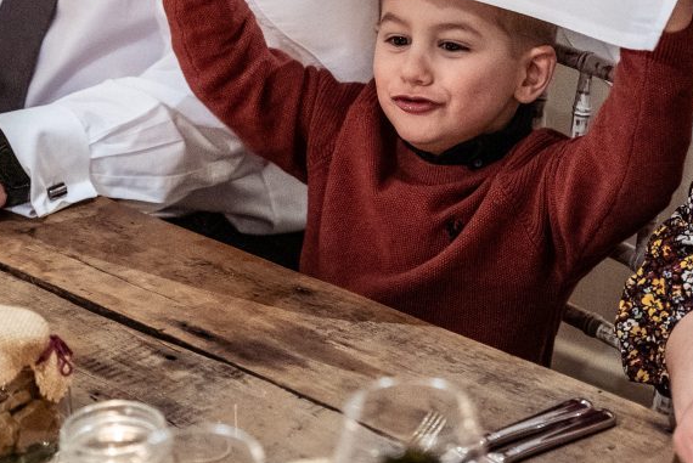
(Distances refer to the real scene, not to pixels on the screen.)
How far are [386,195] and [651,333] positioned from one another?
1.34 feet

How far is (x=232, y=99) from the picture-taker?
5.18 ft

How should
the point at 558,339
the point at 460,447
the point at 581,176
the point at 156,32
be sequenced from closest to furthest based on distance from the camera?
the point at 460,447
the point at 581,176
the point at 156,32
the point at 558,339

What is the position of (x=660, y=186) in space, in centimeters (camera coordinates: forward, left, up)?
(133, -31, 4)

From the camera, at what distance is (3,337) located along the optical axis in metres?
0.97

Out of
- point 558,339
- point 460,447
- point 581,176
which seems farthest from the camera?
point 558,339

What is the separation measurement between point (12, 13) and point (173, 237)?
670 millimetres

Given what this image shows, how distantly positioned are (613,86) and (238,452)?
0.69 meters

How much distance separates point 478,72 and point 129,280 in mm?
429

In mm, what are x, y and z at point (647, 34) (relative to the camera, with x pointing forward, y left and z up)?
(1189, -270, 176)

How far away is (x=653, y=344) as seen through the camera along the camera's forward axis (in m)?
1.21

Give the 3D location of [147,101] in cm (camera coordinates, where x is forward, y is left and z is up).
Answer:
(164, 24, 16)

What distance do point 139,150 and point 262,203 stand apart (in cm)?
24

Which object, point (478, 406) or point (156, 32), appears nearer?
point (478, 406)

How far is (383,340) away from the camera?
1170 mm

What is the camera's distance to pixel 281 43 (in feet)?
5.25

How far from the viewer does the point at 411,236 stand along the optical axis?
150 centimetres

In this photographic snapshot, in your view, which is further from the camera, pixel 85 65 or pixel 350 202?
pixel 85 65

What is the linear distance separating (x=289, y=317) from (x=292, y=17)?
0.49 meters

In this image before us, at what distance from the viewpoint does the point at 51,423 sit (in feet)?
3.28

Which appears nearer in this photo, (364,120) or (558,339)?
(364,120)

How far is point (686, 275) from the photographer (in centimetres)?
120

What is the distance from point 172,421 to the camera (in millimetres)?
1044
